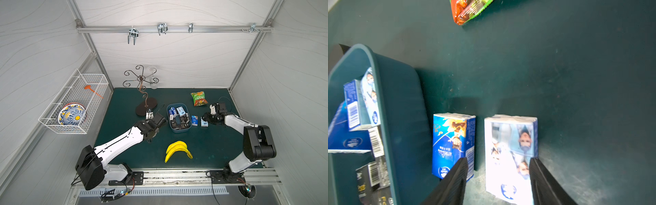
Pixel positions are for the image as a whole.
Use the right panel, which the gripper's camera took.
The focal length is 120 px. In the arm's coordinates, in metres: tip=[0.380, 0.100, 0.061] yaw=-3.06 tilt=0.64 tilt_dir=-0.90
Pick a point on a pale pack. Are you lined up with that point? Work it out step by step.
Pale pack: pixel (511, 142)
Spot straight below the gripper: (501, 158)
Gap right in the image ~ 0.010 m
Gap up in the image ~ 0.016 m
Image right, in the arm's axes = (cos(yaw), sin(yaw)) = (cos(-3.06), sin(-3.06)) = (-0.997, -0.082)
Image up, in the arm's axes = (-sin(yaw), cos(yaw)) = (0.082, -0.997)
Move = gap right * image right + gap up * image up = 0.010 * (-0.997, -0.082) + 0.016 * (0.082, -0.997) = (-0.009, -0.017) m
Goal = tip + move = (0.380, 0.100) + (-0.009, -0.017) = (0.371, 0.083) m
Distance to move = sqrt((-0.009)**2 + (-0.017)**2) = 0.019 m
Lined up (within 0.02 m)? 0.019 < 0.02, so yes
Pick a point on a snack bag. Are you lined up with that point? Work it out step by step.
Snack bag: pixel (468, 10)
Spot straight below the gripper: (501, 158)
Gap right in the image ~ -0.050 m
Gap up in the image ~ 0.164 m
Image right, in the arm's axes = (cos(yaw), sin(yaw)) = (cos(-3.06), sin(-3.06)) = (-0.997, -0.082)
Image up, in the arm's axes = (-sin(yaw), cos(yaw)) = (0.082, -0.997)
Move = gap right * image right + gap up * image up = -0.050 * (-0.997, -0.082) + 0.164 * (0.082, -0.997) = (0.063, -0.159) m
Goal = tip + move = (0.380, 0.100) + (0.063, -0.159) = (0.443, -0.059) m
Distance to move = sqrt(0.063**2 + (-0.159)**2) = 0.171 m
Lined up (within 0.02 m)? 0.171 >= 0.02, so no
